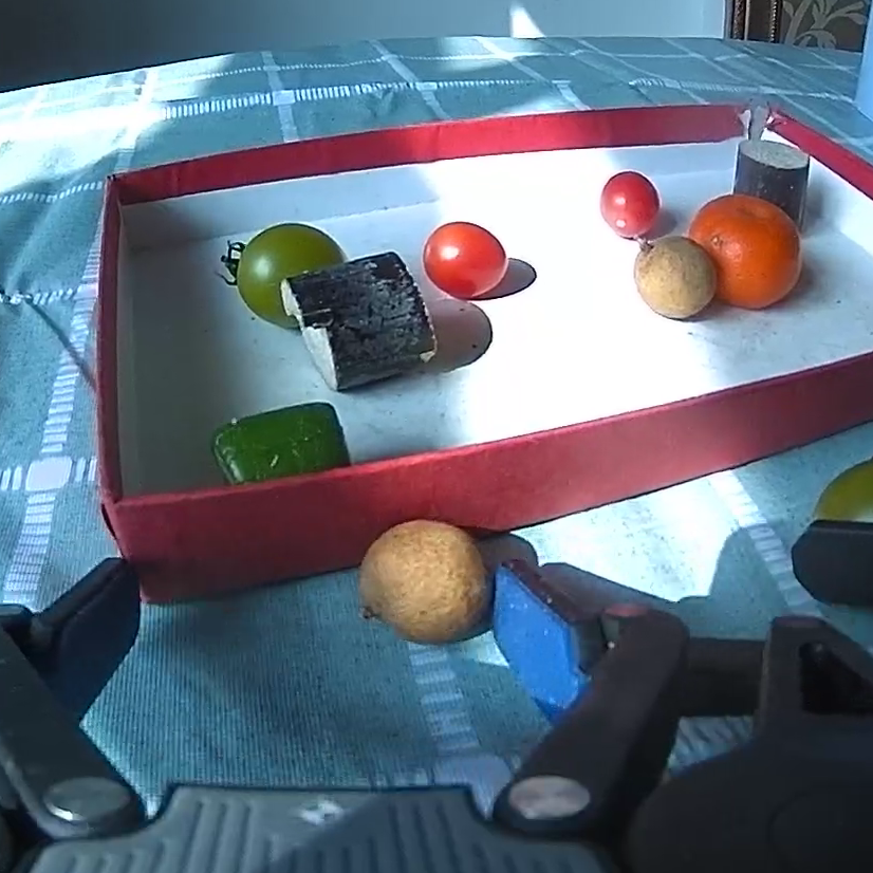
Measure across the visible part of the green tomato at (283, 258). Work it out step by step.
Real size ≈ 3.1 cm
Edge pixels: (247, 306), (308, 226)
Size in pixels = √((308 - 247)² + (306 - 226)²) = 101 px
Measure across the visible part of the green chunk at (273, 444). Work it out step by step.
Real size ≈ 2.8 cm
Edge pixels: (215, 457), (341, 431)
Size in pixels = √((341 - 215)² + (457 - 431)²) = 129 px
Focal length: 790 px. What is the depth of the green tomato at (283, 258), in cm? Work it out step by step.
Depth = focal length × real size / size in pixels = 790 × 3.1 / 101 = 24.2 cm
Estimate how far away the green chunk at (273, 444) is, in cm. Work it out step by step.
Depth = focal length × real size / size in pixels = 790 × 2.8 / 129 = 17.1 cm
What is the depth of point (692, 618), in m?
0.156
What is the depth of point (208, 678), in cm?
15.3
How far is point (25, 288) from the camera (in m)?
0.296
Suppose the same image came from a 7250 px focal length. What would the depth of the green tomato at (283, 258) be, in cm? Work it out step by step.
Depth = focal length × real size / size in pixels = 7250 × 3.1 / 101 = 222.5 cm
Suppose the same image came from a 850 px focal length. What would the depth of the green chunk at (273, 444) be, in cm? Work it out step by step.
Depth = focal length × real size / size in pixels = 850 × 2.8 / 129 = 18.4 cm
